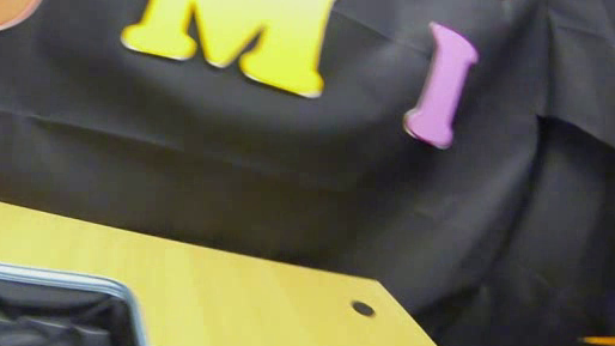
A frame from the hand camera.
What's the 3D distance point column 412, row 219 to point column 14, row 238? Measure in millimetres. Roughly is fine. Tell me briefly.
Answer:
About 804 mm.
What's the 3D distance point column 257, row 135 to point column 99, row 170? Measure in millimetres. Roughly is fine. Tell me briefly.
Answer:
About 274 mm.
What's the 3D distance point column 64, row 237 to point column 58, row 97? Measure in millimetres. Roughly is fine. Tell me briefly.
Answer:
About 260 mm.
Order point column 14, row 238 and point column 58, row 97 by distance to the camera: which is closest? Tell me briefly.
Answer:
Going with point column 14, row 238.
